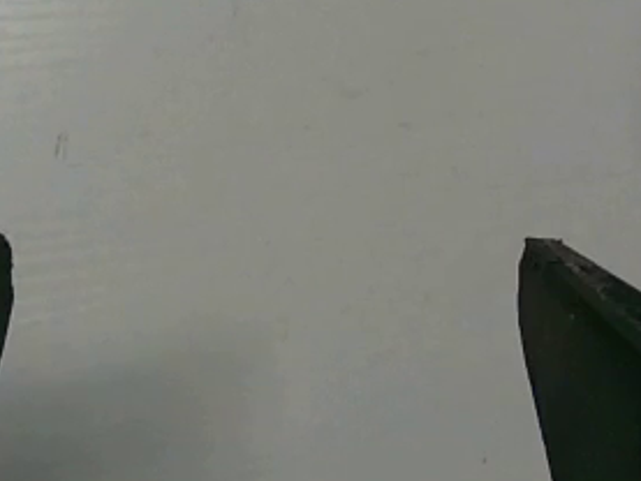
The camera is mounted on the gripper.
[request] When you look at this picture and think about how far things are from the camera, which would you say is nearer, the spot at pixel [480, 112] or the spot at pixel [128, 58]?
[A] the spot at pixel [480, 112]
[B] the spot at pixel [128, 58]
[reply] [B] the spot at pixel [128, 58]
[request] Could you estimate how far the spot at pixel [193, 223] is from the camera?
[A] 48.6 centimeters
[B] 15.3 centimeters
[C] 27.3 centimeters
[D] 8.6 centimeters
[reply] [C] 27.3 centimeters
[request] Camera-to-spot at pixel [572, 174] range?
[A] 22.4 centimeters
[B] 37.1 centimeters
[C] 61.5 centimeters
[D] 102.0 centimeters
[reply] [B] 37.1 centimeters
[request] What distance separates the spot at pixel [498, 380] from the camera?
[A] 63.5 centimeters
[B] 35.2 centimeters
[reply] [B] 35.2 centimeters
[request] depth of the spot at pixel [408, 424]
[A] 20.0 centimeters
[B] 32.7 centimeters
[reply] [B] 32.7 centimeters
